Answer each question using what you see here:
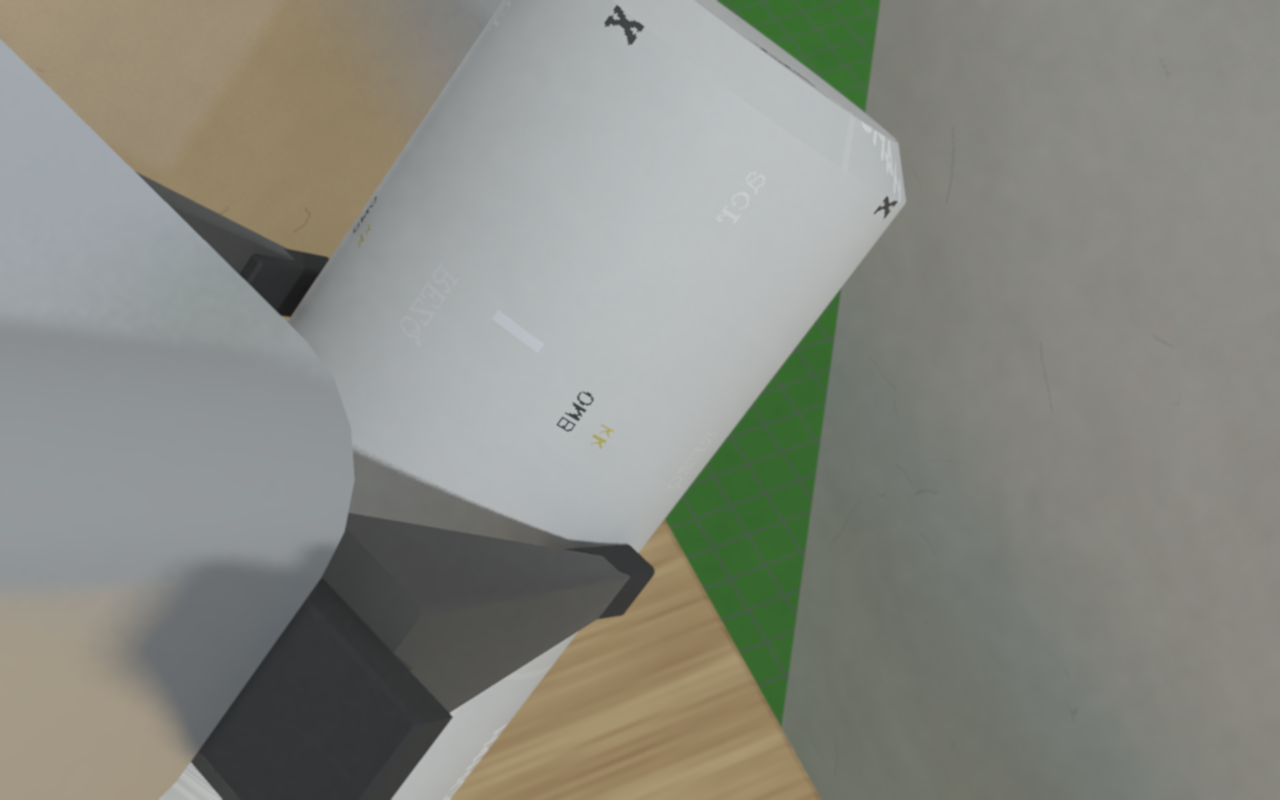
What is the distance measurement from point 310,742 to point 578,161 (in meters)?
0.090

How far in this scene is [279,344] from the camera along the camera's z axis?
15.6 centimetres

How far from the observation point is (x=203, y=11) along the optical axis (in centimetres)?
40.8

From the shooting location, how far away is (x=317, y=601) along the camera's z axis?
0.162 metres

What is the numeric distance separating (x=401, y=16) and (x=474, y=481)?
23.3 centimetres

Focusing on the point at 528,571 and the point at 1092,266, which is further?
the point at 1092,266

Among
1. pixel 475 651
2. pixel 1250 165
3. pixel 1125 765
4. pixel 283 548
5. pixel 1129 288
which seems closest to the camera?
pixel 283 548

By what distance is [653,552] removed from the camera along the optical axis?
601 mm

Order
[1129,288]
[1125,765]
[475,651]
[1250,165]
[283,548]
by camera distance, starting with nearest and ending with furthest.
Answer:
[283,548]
[475,651]
[1250,165]
[1129,288]
[1125,765]

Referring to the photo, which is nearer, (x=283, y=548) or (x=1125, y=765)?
(x=283, y=548)

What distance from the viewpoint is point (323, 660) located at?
15.9cm

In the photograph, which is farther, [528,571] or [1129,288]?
[1129,288]

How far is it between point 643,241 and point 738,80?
2.4cm

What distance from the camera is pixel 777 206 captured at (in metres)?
0.222

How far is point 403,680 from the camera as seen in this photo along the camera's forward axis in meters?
0.159

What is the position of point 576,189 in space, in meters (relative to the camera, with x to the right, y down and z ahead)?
(-0.008, -0.027, 0.220)

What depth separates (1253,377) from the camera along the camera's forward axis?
1.366 ft

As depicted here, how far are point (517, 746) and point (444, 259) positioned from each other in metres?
0.352

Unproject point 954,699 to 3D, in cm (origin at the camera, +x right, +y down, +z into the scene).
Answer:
(12.1, 11.5, 66.2)

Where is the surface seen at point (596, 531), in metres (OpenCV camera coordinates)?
(-0.006, 0.018, 0.240)

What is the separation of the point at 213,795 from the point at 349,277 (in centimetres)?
7.8

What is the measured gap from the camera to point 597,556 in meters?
0.233
